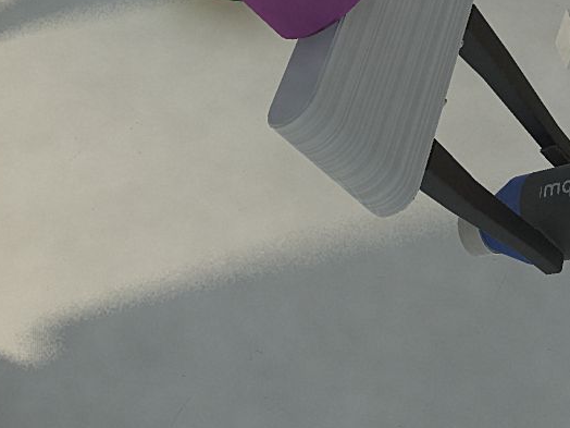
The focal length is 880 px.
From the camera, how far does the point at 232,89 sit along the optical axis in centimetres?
68.4

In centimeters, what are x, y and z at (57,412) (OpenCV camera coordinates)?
(-12.8, 11.1, 49.2)

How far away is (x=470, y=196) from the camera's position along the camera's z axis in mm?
385

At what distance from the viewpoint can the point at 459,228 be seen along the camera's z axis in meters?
0.48

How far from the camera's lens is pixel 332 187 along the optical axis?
618 mm

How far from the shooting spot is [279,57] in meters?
0.71

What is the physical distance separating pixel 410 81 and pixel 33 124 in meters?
0.37

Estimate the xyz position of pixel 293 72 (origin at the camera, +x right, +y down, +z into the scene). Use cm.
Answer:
(0.3, -5.5, 34.2)

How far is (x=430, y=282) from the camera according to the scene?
1.855ft

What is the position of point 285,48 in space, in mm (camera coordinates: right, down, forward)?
(0, -136, 721)

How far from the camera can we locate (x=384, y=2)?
0.36m

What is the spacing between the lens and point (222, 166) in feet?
2.06

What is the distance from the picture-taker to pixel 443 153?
37.5cm
